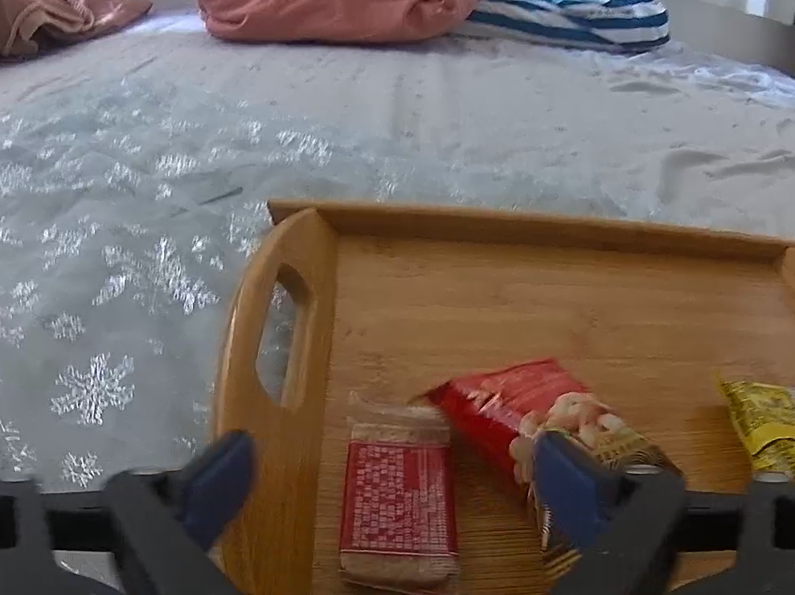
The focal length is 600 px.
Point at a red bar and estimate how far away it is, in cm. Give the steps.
Location: (399, 511)
Endpoints: (343, 500), (453, 495)
Size in the image = √((453 − 343)² + (500 − 495)²) = 110 px
Physical size ≈ 3.5 cm
Depth = focal length × physical size / size in the image = 600 × 3.5 / 110 = 19.1 cm
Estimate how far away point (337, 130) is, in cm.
52.7
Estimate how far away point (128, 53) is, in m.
0.876
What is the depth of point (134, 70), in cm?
76.4
